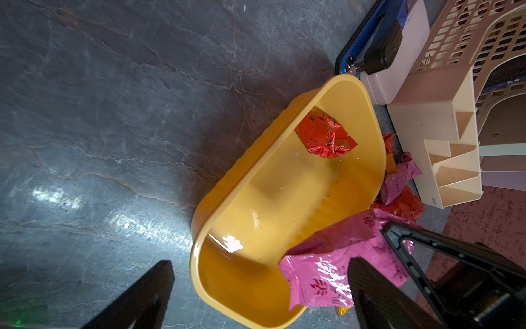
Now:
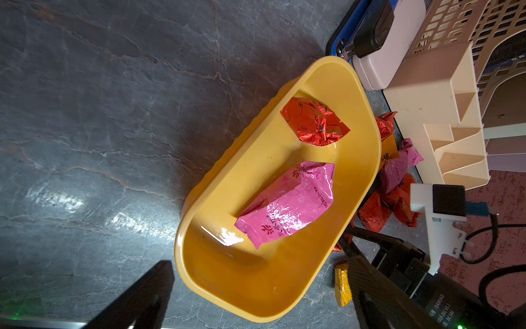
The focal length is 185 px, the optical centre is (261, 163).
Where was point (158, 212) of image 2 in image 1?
[168, 220]
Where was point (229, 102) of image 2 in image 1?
[242, 113]
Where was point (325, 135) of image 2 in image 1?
[334, 148]
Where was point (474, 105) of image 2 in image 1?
[472, 124]
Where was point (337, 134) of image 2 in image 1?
[345, 147]
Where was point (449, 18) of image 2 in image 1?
[451, 39]
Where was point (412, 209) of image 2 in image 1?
moved
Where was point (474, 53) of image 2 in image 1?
[473, 75]
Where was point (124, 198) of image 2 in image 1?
[136, 205]
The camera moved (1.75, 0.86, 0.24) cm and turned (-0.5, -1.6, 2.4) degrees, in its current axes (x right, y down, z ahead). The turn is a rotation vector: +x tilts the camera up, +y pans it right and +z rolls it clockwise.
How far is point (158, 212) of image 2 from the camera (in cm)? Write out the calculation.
In image 1: (168, 220)
Lens distortion: small
Corrected for the turn = (168, 220) rotated by (0.5, 1.6, -2.4) degrees = (177, 221)
Disparity in x = 177 - 158 = 19 px
Pixels from centre = 177 - 261 = -84 px
Depth = (focal length * move right - pixels from centre * move ahead) / disparity = (185 * 1.75 - (-84) * 0.24) / 19 = (323.75 - (-20.16)) / 19 = 343.91 / 19 = 18.1 cm
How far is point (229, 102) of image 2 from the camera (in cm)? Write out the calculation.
In image 1: (242, 113)
Lens distortion: small
Corrected for the turn = (242, 113) rotated by (0.5, 1.6, -2.4) degrees = (245, 112)
Disparity in x = 245 - 229 = 16 px
Pixels from centre = 245 - 261 = -16 px
Depth = (focal length * move right - pixels from centre * move ahead) / disparity = (185 * 1.75 - (-16) * 0.24) / 16 = (323.75 - (-3.84)) / 16 = 327.59 / 16 = 20.5 cm
